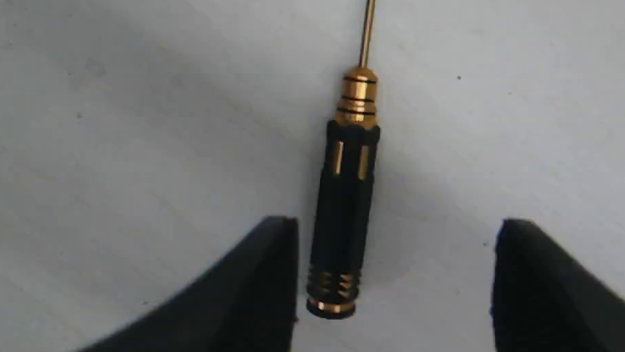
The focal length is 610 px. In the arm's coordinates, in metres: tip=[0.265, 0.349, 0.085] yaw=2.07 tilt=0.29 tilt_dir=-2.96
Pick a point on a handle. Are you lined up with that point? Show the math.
Handle: pixel (345, 206)
Going straight down, the gripper lands at: (368, 178)
Error right in the image ≈ -0.008 m
Error up in the image ≈ -0.010 m
Image right, in the arm's axes = (cos(yaw), sin(yaw)) = (cos(2.07), sin(2.07)) = (-0.479, 0.878)
Image up, in the arm's axes = (-sin(yaw), cos(yaw)) = (-0.878, -0.479)
Move = error right · image right + error up · image up = -0.008 · (-0.479, 0.878) + (-0.010) · (-0.878, -0.479) = (0.013, -0.002) m
New position = tip + move = (0.265, 0.349) + (0.013, -0.002) = (0.278, 0.347) m
Length of the move = √(0.013² + (-0.002)²) = 0.013 m
Lined up (within 0.02 m)? 0.013 < 0.02, so yes
